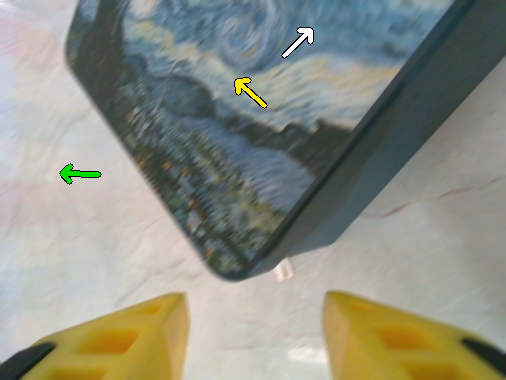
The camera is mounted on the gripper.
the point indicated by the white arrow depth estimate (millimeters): 84
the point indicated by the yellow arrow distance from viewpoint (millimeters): 98
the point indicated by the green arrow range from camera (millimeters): 342
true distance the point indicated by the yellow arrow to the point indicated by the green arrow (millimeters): 318
